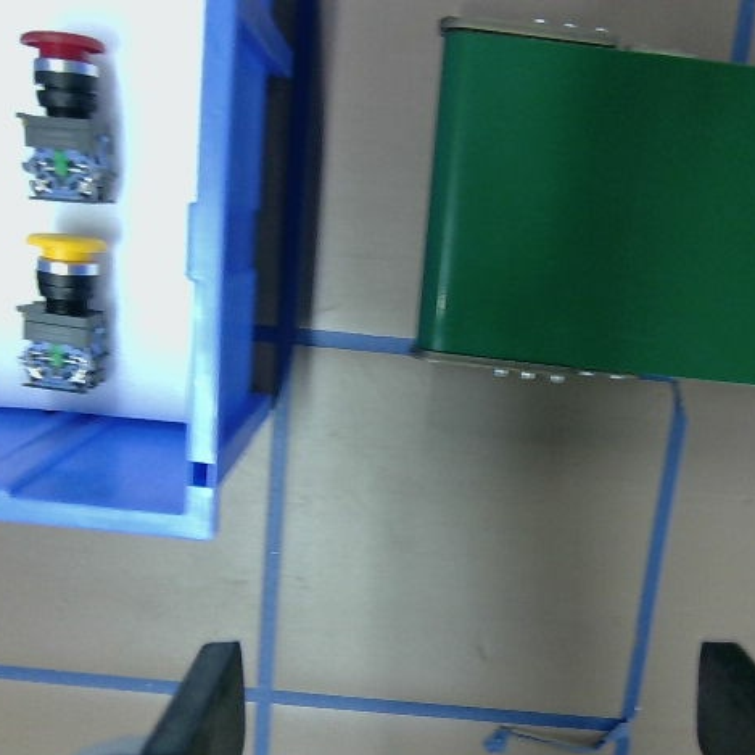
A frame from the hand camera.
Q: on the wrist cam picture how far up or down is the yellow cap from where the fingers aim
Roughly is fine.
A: Up: 103 millimeters
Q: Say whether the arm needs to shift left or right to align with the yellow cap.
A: Left
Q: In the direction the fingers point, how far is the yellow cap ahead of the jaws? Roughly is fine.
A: 223 millimeters
